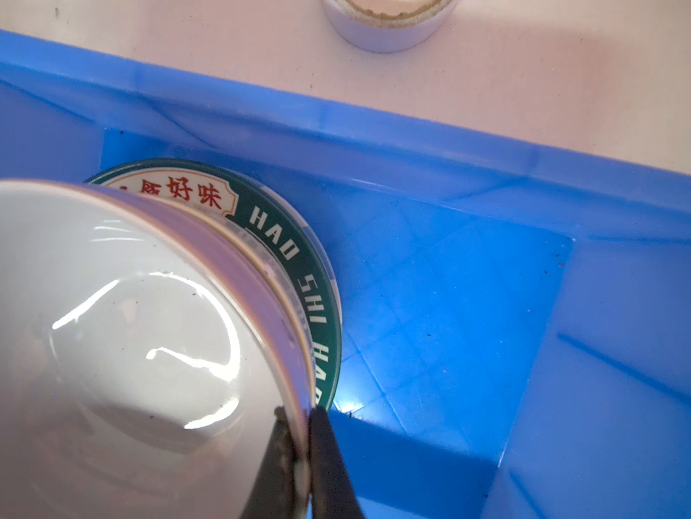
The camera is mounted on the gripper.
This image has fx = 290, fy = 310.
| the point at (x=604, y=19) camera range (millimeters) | 201 |
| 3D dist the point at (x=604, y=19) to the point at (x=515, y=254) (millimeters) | 139 |
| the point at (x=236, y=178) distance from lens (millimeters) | 151 |
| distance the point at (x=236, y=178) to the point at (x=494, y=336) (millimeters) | 196 |
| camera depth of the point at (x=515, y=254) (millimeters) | 211 |
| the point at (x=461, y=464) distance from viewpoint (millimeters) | 229 |
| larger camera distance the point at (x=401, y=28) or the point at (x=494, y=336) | point at (x=494, y=336) |
